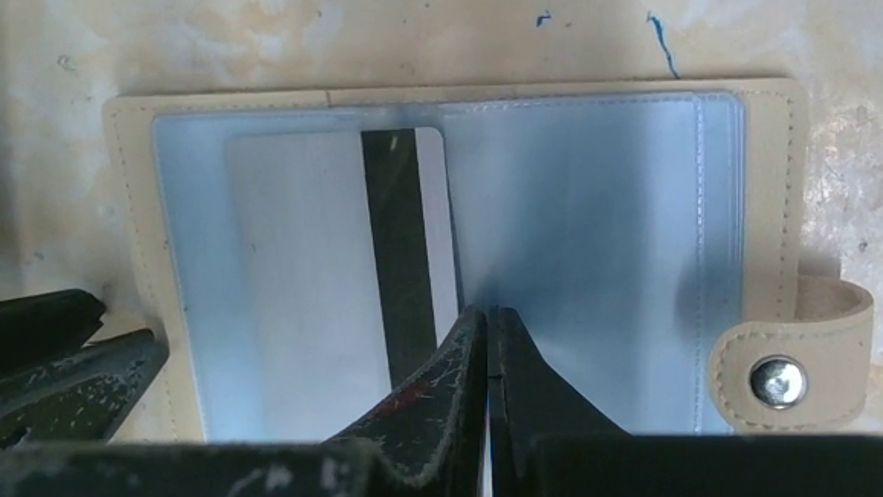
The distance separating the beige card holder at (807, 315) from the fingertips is 68 mm.
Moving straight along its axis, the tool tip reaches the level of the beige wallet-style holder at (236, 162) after 37 mm.
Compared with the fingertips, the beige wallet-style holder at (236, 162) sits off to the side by 63 mm left.
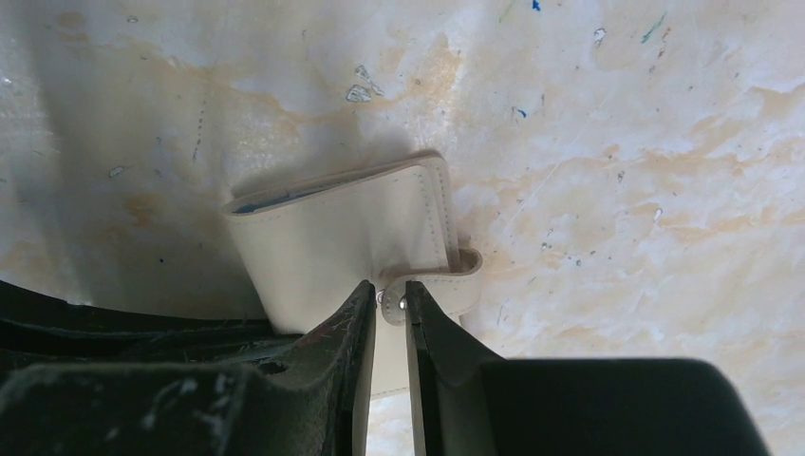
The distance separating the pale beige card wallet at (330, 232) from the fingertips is 30 mm.
